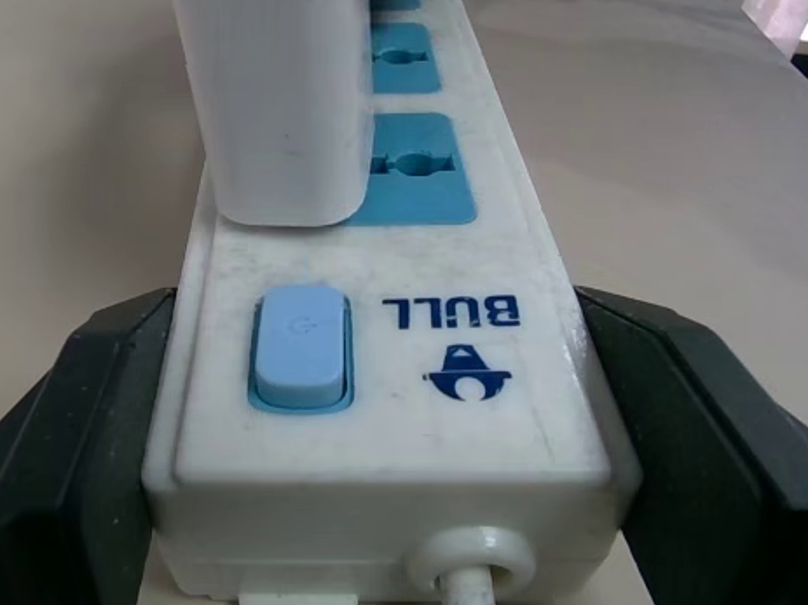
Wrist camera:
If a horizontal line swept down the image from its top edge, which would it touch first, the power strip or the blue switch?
The blue switch
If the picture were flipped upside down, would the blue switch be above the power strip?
No
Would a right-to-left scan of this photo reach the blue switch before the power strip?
No
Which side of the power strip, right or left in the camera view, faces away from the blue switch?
Right
